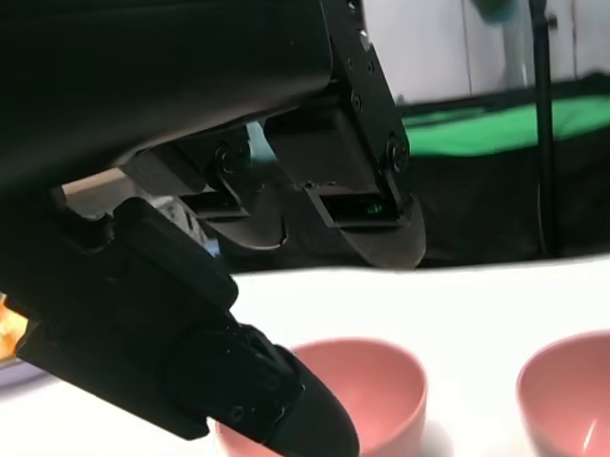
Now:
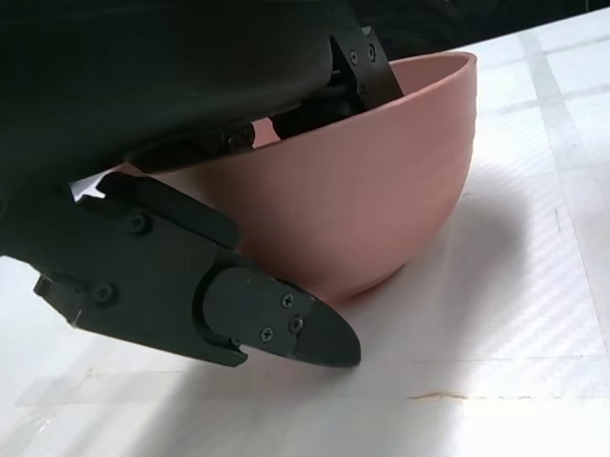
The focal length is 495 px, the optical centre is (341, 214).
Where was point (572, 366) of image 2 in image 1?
out of view
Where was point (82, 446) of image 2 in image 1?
out of view
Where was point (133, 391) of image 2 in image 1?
out of view
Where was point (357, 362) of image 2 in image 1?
out of view
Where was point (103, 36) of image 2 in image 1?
on the gripper
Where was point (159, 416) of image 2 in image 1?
out of view
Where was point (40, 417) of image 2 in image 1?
out of view
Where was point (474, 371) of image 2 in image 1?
out of view
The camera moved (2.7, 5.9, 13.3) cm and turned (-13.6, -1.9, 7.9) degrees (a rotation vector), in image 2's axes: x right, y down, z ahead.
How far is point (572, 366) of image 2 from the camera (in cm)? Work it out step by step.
In image 1: out of view, so can't triangulate
Depth by eye ≈ 11.7 cm
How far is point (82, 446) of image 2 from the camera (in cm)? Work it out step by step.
In image 1: out of view, so can't triangulate
Depth by eye ≈ 14.8 cm
